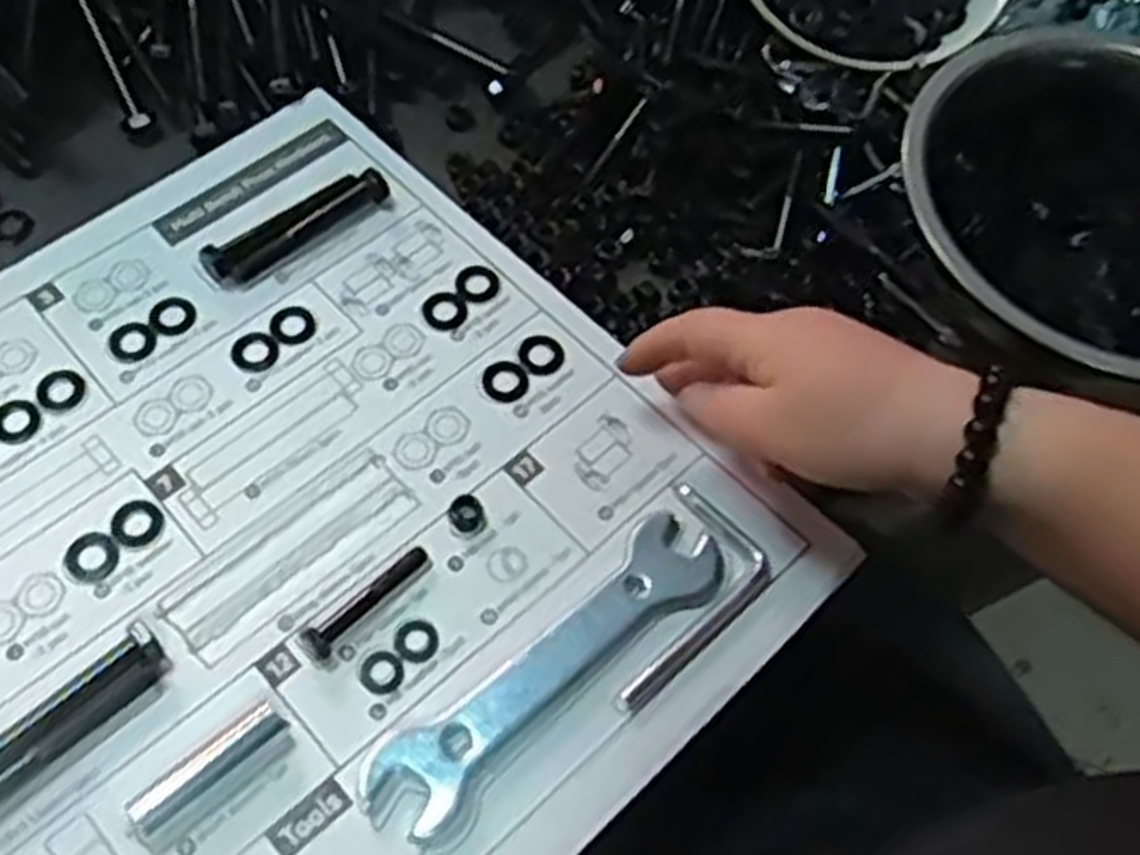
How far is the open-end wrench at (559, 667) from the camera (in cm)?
41.8
